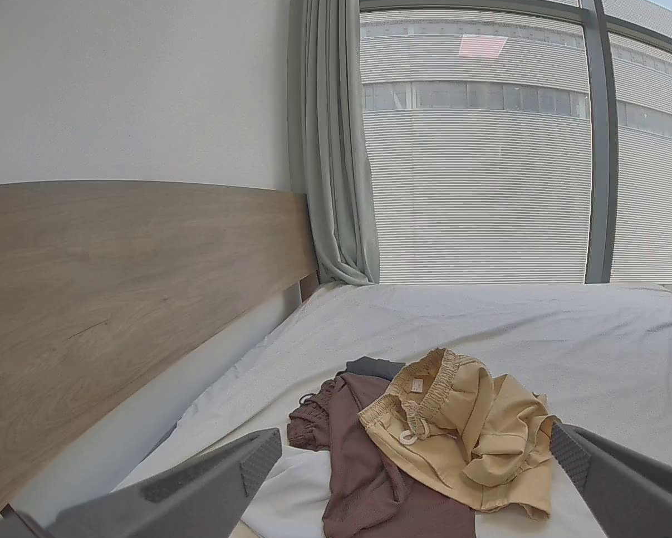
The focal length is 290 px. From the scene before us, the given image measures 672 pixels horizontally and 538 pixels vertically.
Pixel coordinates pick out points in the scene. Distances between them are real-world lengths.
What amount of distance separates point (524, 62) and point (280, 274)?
1.697m

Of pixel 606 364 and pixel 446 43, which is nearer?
pixel 606 364

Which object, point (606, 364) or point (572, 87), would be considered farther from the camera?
point (572, 87)

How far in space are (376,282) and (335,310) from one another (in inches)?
18.71

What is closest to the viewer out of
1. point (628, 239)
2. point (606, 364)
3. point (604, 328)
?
point (606, 364)

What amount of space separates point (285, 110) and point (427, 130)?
72.8 centimetres

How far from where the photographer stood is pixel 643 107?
92.3cm

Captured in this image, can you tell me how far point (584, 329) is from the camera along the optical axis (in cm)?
69.6

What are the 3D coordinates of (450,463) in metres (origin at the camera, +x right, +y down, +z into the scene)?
(0.158, 0.292, 0.352)

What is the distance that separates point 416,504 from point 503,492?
12.8cm

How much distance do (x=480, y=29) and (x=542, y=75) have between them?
441 mm

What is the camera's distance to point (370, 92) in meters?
1.431

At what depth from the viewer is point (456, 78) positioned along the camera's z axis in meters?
1.305

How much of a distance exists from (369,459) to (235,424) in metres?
0.297

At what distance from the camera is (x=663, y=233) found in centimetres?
100.0

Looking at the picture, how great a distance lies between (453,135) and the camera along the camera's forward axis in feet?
4.494

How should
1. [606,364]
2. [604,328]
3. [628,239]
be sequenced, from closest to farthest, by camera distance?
[606,364]
[604,328]
[628,239]

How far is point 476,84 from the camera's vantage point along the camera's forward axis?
128.3cm

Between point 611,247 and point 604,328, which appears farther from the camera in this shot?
point 611,247

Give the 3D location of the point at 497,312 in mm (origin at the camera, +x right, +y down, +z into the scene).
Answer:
(589, 161, 945)

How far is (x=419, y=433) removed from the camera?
1.281 feet

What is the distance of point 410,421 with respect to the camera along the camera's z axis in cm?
41.0

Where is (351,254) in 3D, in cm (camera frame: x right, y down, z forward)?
(7.3, -7.4, 146.6)
